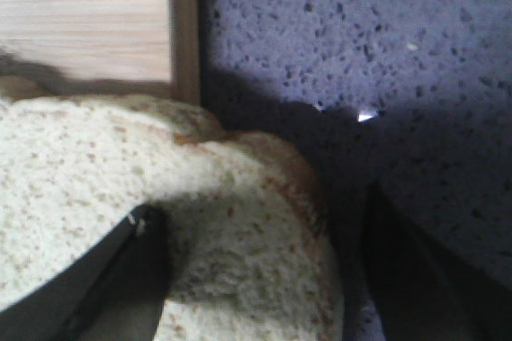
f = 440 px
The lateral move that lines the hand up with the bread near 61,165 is 6 centimetres to the left.
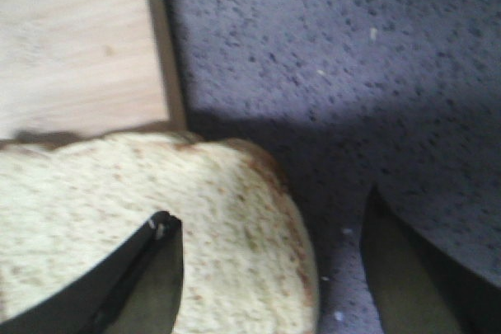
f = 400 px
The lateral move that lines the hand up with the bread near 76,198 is 8 centimetres to the left.
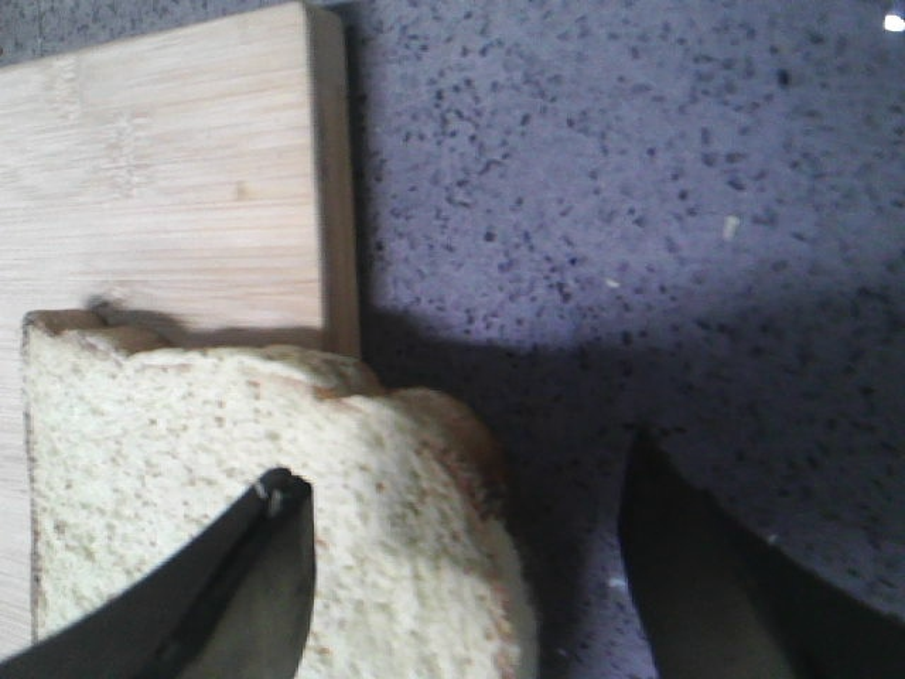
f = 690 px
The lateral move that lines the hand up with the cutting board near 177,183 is 7 centimetres to the left.
